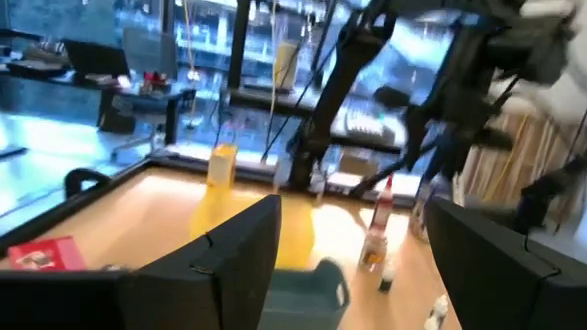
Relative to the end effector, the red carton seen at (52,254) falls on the left.
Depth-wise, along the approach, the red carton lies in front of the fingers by 126 mm.
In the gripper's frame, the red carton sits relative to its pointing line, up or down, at 116 mm down.
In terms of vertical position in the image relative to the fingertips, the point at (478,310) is further down.
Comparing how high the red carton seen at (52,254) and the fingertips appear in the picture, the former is lower.
